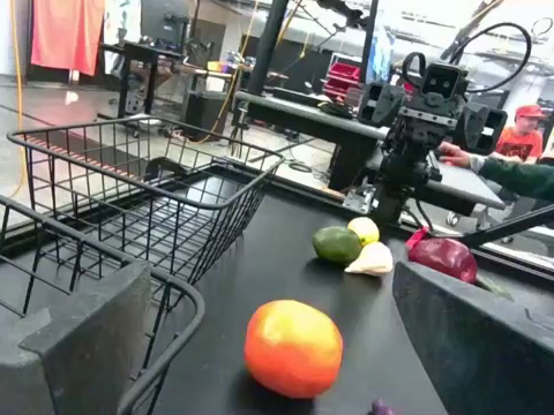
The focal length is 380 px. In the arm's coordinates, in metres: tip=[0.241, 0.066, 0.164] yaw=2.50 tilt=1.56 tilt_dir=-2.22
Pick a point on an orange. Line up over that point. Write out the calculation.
Orange: pixel (294, 345)
Where the gripper would land: below the image
Gap right in the image ≈ 0.057 m
Gap up in the image ≈ 0.117 m
Image right, in the arm's axes = (cos(yaw), sin(yaw)) = (cos(2.50), sin(2.50)) = (-0.801, 0.598)
Image up, in the arm's axes = (-sin(yaw), cos(yaw)) = (-0.598, -0.801)
Move = gap right × image right + gap up × image up = 0.057 × (-0.801, 0.598) + 0.117 × (-0.598, -0.801) = (-0.116, -0.060) m
Goal = tip + move = (0.241, 0.066) + (-0.116, -0.060) = (0.125, 0.006) m
Distance to move = √((-0.116)² + (-0.060)²) = 0.131 m
Lined up before the move (within 0.02 m)? 0.131 ≥ 0.02, so no
